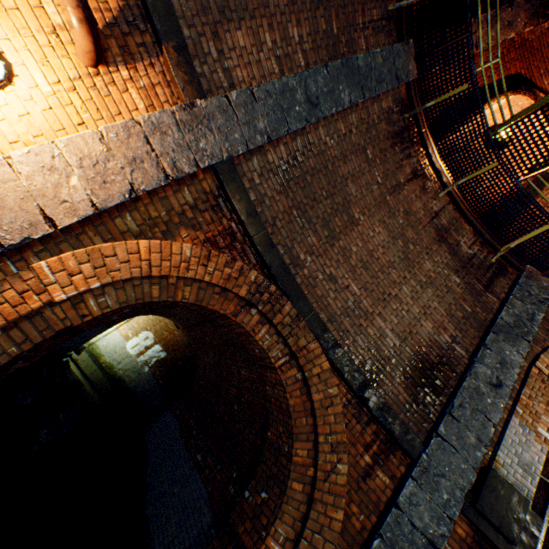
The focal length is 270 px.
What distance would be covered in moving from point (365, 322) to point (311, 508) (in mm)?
2582

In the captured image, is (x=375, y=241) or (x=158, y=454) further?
(x=158, y=454)

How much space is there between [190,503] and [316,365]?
4591 mm

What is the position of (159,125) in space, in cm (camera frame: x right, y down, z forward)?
(-122, -157, 289)

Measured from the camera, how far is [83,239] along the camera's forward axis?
2.77m

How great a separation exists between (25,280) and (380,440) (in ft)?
15.1

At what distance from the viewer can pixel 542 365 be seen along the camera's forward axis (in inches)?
190

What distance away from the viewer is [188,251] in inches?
127

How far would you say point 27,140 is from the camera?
2.44 m

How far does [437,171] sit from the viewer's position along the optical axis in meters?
6.22

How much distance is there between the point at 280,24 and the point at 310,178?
206 cm

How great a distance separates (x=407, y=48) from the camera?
539 centimetres

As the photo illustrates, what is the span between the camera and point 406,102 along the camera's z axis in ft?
19.3

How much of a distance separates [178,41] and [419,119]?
17.1ft

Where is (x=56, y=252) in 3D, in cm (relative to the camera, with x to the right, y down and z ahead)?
(-211, -21, 265)

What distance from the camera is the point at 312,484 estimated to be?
11.2 ft

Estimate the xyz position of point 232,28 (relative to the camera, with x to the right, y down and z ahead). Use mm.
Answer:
(-521, -3013, 3365)

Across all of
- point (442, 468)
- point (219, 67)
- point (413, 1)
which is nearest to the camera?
point (219, 67)

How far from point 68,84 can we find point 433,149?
262 inches

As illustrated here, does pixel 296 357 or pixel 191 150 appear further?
pixel 296 357

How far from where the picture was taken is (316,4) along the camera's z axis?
4.06 meters

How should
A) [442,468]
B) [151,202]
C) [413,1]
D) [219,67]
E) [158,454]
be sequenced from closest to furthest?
[151,202]
[219,67]
[442,468]
[413,1]
[158,454]

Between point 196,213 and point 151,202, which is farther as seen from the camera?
point 196,213
